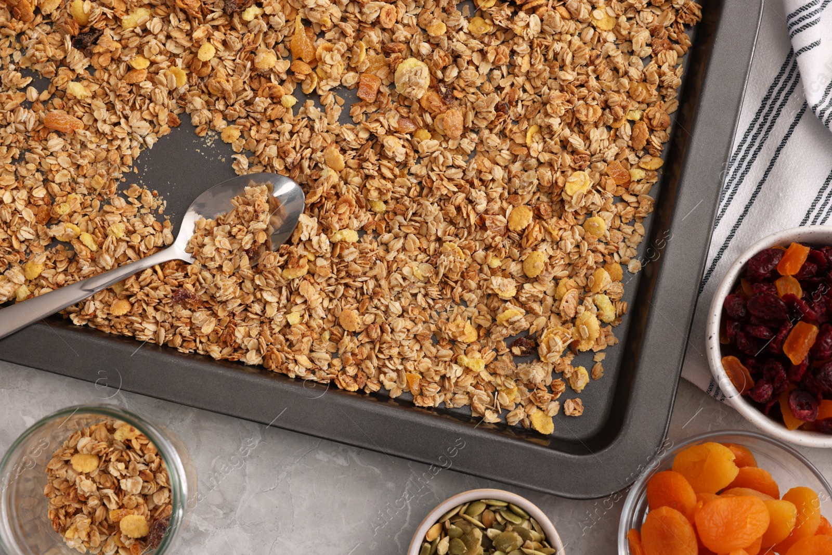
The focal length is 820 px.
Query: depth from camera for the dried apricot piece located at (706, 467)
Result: The camera is separated from the dried apricot piece located at (706, 467) by 18.2 inches.
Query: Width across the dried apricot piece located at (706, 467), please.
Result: Measured across, the dried apricot piece located at (706, 467) comes to 1.1 inches.
